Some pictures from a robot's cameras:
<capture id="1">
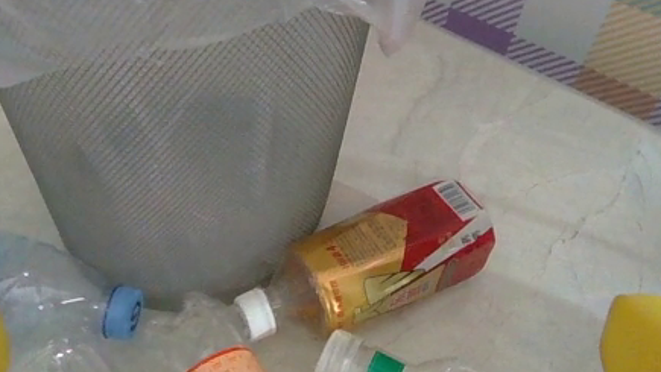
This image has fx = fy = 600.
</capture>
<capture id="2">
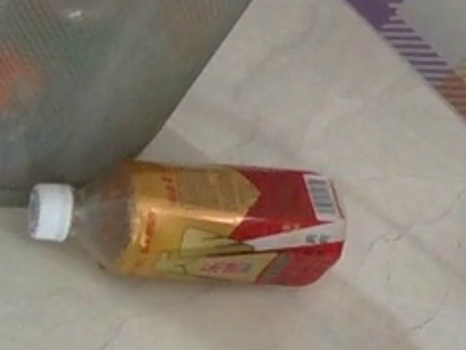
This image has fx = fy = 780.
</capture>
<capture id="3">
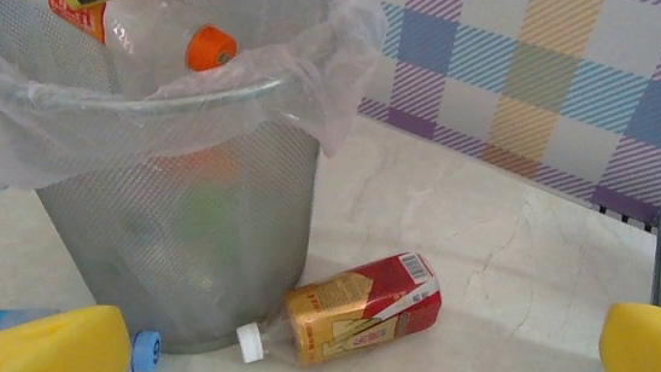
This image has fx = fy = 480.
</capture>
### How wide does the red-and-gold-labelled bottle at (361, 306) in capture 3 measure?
6.5 centimeters.

